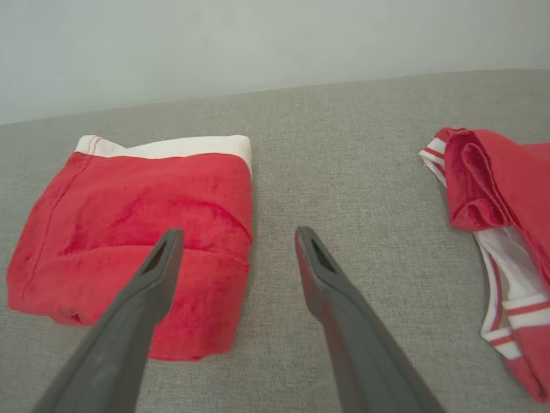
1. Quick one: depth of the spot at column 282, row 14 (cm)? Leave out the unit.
43.1
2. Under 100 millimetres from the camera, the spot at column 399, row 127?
nope
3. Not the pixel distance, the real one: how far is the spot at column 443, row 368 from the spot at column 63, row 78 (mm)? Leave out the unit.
703
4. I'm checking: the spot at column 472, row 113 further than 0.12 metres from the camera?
yep
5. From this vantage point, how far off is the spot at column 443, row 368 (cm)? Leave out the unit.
16.6
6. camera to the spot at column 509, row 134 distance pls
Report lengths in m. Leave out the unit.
0.270
